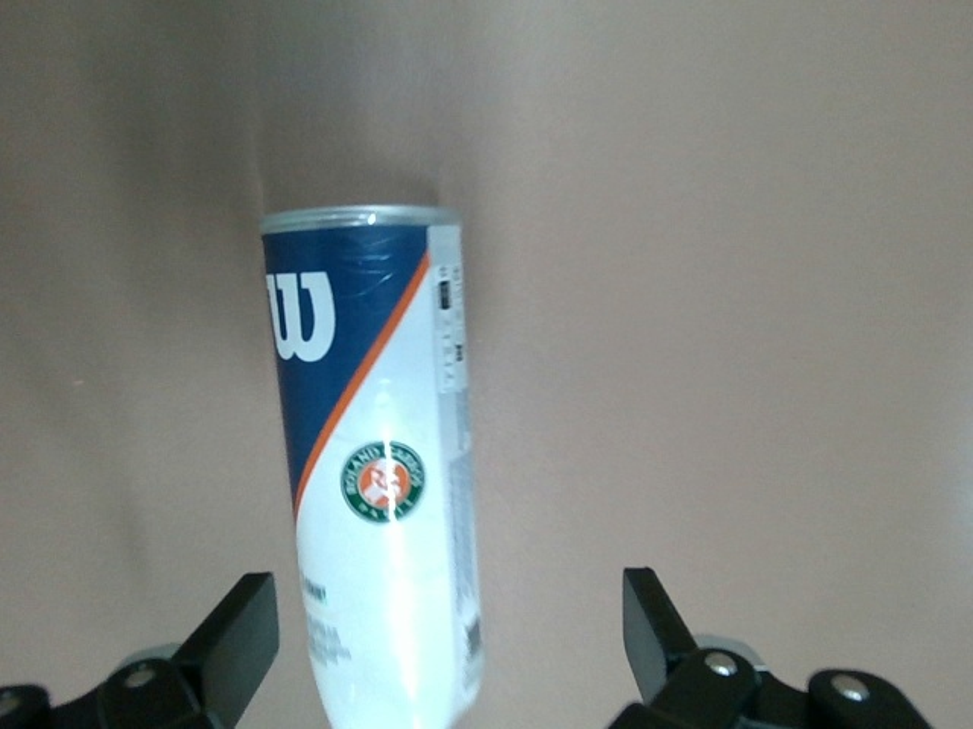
Is the can at [362, 277] sitting left or right of the fingertips?
(A) right (B) left
=> (B) left
What's the approach distance from the fingertips to the can at [362, 277]? (in mm) No need to be exact.
=> 9 millimeters.
